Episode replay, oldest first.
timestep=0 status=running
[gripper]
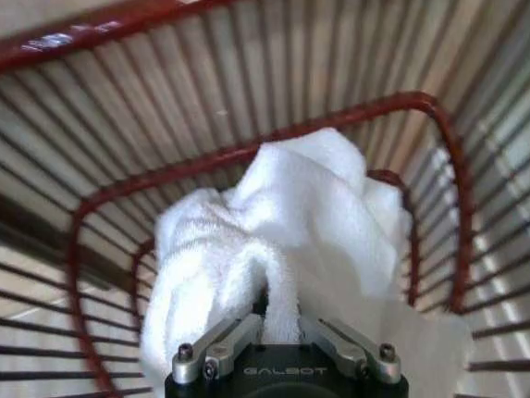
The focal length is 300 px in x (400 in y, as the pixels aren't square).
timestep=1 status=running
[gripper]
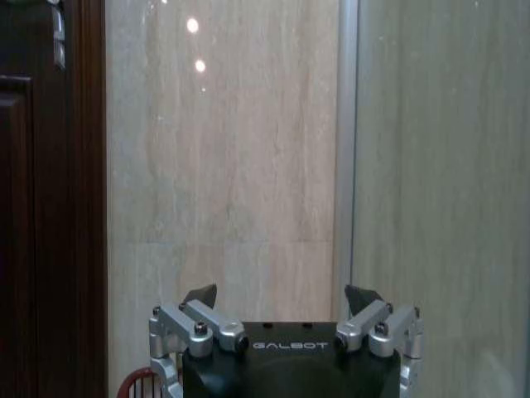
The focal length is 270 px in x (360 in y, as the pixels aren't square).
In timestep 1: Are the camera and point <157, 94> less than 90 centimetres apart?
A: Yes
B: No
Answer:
A: Yes
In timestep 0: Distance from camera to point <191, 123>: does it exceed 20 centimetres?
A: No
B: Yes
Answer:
B: Yes
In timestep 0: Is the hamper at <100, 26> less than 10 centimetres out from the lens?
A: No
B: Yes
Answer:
A: No
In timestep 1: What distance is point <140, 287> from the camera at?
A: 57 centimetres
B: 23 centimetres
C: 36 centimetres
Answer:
A: 57 centimetres
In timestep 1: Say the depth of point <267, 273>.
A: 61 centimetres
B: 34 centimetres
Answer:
A: 61 centimetres
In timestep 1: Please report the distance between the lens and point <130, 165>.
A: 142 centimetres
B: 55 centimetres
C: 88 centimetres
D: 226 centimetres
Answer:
B: 55 centimetres
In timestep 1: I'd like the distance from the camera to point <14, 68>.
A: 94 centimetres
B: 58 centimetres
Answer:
B: 58 centimetres
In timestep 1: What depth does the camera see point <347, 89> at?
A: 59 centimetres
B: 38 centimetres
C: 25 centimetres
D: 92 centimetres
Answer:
A: 59 centimetres
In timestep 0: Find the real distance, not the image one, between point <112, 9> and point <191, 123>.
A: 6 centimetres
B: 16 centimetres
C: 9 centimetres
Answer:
C: 9 centimetres
